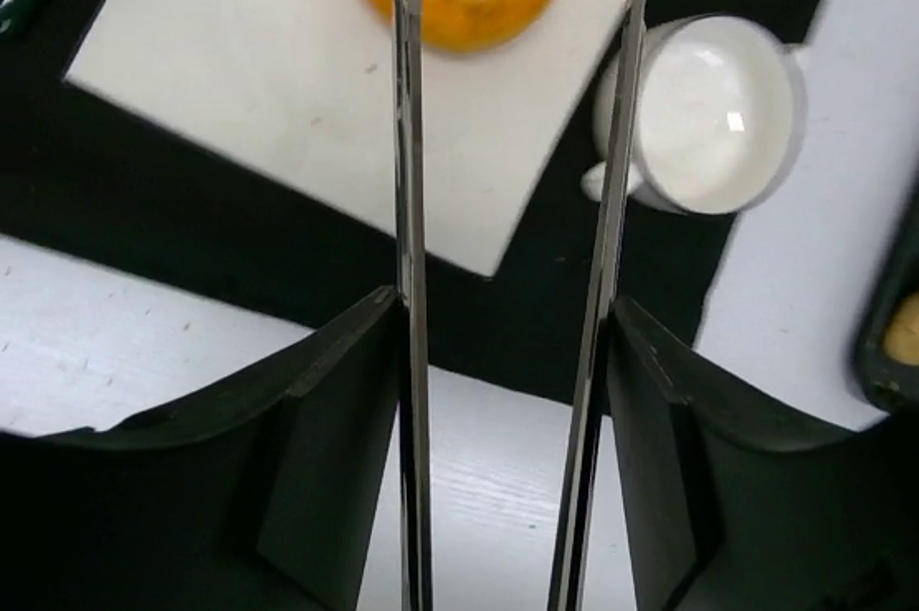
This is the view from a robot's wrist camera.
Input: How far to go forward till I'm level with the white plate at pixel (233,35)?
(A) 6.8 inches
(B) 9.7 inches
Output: A
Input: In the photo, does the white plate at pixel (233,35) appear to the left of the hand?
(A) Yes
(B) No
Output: A
